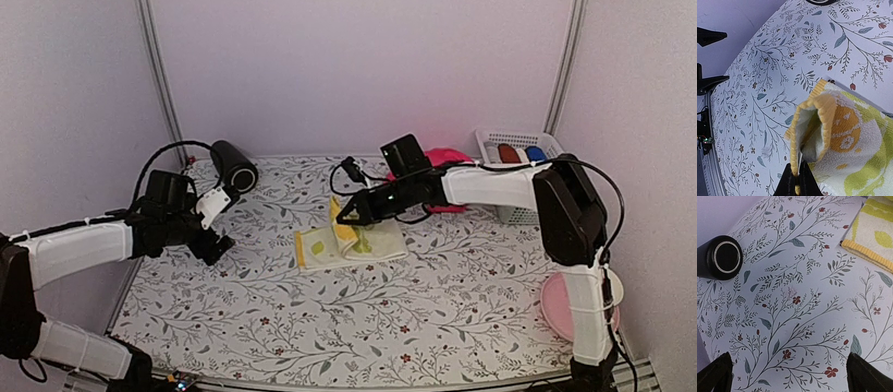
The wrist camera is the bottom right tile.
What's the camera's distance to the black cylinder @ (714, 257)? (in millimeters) Its depth is about 232mm.
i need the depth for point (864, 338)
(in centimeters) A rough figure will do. Around 17cm.
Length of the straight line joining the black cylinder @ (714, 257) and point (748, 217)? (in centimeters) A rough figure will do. Best guess: 21cm.
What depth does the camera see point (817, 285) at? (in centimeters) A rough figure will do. About 22cm from the camera.
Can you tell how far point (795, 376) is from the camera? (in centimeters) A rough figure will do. 19cm from the camera.
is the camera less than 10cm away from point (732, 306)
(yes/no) No
